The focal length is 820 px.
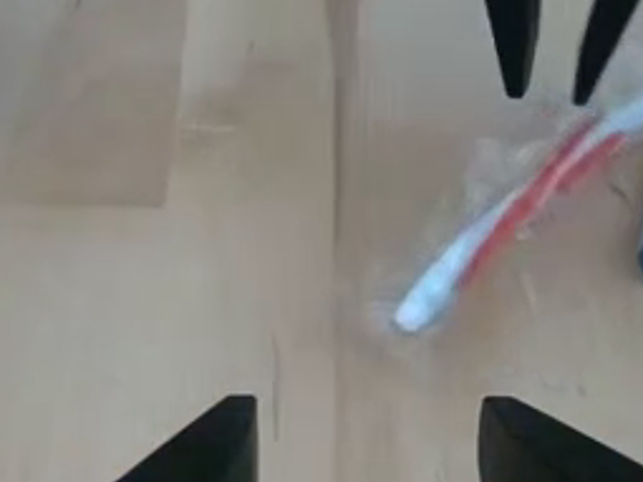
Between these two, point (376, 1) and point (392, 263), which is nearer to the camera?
point (392, 263)

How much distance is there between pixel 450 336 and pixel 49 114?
132 mm

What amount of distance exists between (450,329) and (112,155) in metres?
0.106

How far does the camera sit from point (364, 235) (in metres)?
0.222

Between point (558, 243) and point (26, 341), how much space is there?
142mm

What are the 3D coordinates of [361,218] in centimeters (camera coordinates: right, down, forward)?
(1.1, -0.6, 22.5)

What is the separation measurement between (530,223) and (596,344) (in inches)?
1.51

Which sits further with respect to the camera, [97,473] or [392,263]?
[392,263]

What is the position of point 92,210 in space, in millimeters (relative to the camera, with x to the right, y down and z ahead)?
(-63, -8, 222)

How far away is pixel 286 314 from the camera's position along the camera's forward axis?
208 mm

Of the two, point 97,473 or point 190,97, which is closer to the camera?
point 97,473

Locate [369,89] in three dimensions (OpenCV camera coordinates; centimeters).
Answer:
(1.4, -4.5, 25.0)

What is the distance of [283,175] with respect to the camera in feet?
0.758

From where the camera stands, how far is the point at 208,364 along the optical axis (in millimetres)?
199

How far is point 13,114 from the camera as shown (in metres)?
0.238

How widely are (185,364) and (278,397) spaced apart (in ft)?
0.081

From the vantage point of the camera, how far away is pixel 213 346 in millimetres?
202

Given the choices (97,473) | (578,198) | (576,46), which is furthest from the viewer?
(576,46)

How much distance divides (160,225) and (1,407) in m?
0.062

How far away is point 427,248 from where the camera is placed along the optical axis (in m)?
0.220

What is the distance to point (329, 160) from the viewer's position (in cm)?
23.5

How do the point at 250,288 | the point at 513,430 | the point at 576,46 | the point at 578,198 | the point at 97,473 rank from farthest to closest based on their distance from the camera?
the point at 576,46 > the point at 578,198 > the point at 250,288 > the point at 97,473 > the point at 513,430

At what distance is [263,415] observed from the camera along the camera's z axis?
7.61 inches
